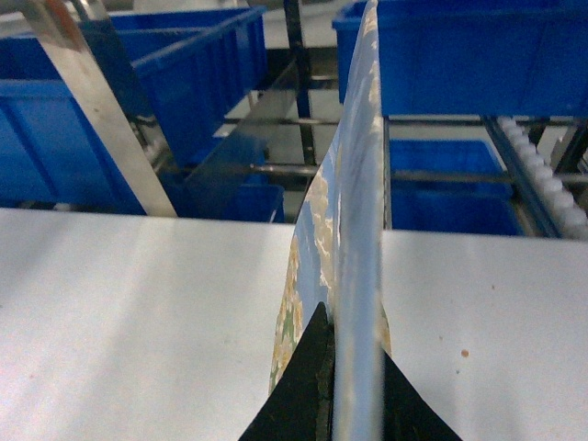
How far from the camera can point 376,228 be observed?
0.257ft

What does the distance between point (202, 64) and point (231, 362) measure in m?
0.512

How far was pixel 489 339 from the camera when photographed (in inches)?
10.26

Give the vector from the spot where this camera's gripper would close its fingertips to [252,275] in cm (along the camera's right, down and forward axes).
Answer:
(-5.3, 1.9, 22.3)

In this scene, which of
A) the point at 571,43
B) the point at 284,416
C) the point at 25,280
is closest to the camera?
the point at 284,416

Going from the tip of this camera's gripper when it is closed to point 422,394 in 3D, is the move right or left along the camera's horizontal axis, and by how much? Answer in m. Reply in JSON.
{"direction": "right", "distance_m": 0.070}

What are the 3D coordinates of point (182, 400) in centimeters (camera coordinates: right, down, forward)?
(-8.5, 12.3, 26.0)

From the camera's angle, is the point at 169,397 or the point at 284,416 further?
the point at 169,397

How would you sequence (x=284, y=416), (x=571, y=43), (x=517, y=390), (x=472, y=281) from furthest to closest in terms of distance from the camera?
(x=571, y=43)
(x=472, y=281)
(x=517, y=390)
(x=284, y=416)

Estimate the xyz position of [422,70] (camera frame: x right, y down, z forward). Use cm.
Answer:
(20.2, -26.6, 61.5)

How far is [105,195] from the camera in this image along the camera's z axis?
470 millimetres

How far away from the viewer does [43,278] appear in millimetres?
350

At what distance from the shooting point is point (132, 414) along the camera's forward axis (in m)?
0.258

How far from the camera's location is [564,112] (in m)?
0.618

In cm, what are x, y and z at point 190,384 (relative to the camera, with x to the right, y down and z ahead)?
(-8.1, 11.4, 26.7)

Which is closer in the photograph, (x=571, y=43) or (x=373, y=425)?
(x=373, y=425)

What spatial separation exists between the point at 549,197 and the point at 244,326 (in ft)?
1.329

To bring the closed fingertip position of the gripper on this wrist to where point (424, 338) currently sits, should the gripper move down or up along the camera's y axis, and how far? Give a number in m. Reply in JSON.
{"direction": "down", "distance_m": 0.057}

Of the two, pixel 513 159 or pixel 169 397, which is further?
pixel 513 159

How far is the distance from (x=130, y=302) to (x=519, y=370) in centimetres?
30.7

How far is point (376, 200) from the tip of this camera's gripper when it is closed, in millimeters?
37

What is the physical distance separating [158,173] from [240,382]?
0.675 feet

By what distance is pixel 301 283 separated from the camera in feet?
0.516

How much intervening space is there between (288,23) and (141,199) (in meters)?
0.673

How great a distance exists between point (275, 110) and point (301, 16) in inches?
10.67

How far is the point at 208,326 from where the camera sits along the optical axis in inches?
11.66

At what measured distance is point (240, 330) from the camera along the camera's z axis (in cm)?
29.1
